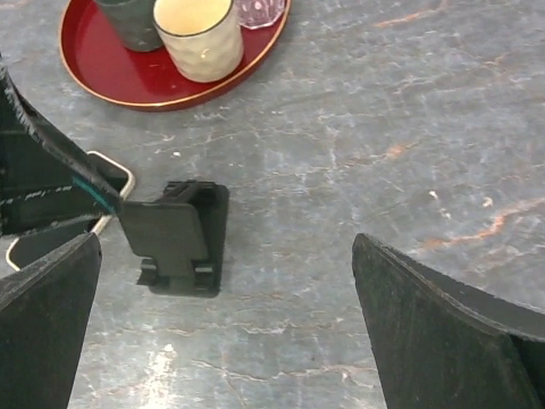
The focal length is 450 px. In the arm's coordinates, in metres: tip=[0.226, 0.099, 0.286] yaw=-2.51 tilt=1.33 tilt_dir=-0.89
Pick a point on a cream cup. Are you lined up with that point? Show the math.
Cream cup: at (196, 22)
Spot straight below the gripper: (289, 339)
Offset right in the image ≈ -0.068 m
Offset up in the image ≈ 0.305 m
Image right, in the arm's axes = (cos(yaw), sin(yaw)) = (cos(-2.51), sin(-2.51)) = (-0.807, -0.590)
Image up, in the arm's axes = (-sin(yaw), cos(yaw)) = (0.590, -0.807)
Move = offset right * image right + offset up * image up = -0.068 * (-0.807, -0.590) + 0.305 * (0.590, -0.807) = (0.235, -0.206) m
New position = tip + move = (0.226, 0.099) + (0.235, -0.206) = (0.461, -0.107) m
Length of the move = sqrt(0.235^2 + (-0.206)^2) = 0.313 m
Lined up (within 0.02 m)? 0.313 >= 0.02, so no
